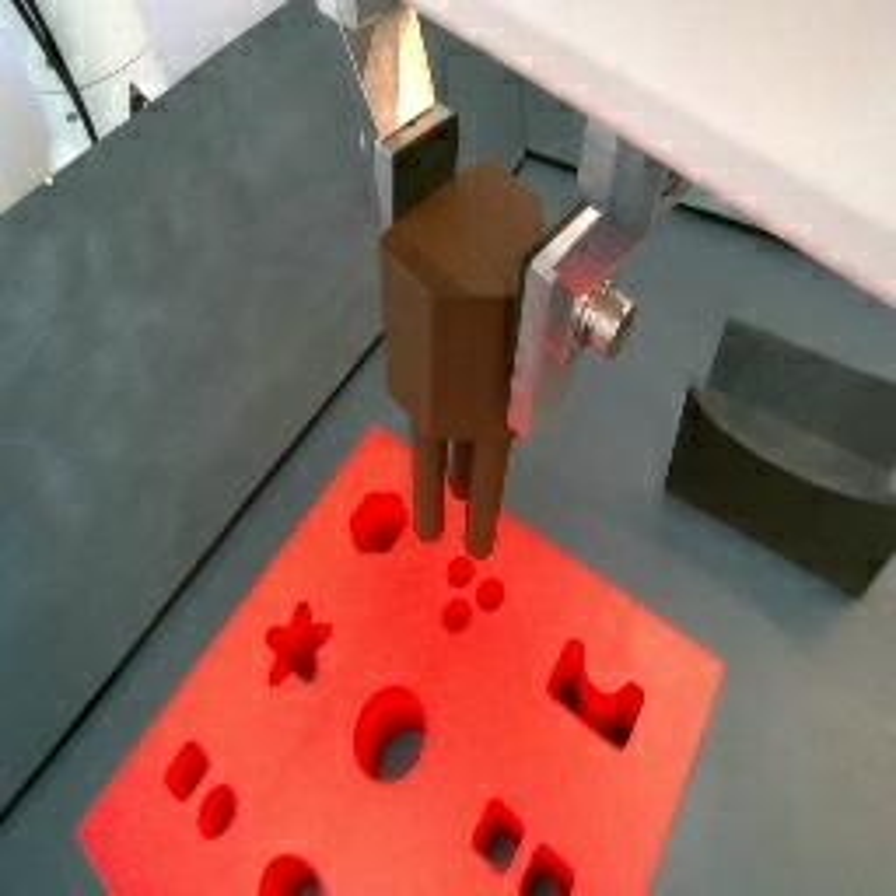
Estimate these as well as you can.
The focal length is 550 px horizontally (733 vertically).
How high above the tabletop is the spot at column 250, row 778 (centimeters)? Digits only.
5.0
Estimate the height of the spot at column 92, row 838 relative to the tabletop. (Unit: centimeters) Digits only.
4.9
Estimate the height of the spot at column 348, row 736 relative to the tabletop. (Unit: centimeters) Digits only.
5.0
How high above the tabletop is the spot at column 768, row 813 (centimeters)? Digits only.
0.0
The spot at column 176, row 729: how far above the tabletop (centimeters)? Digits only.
4.9
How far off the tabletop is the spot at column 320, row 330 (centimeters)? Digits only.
3.3
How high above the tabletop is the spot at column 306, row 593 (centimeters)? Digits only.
5.0
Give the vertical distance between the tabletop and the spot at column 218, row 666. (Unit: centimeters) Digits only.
4.9
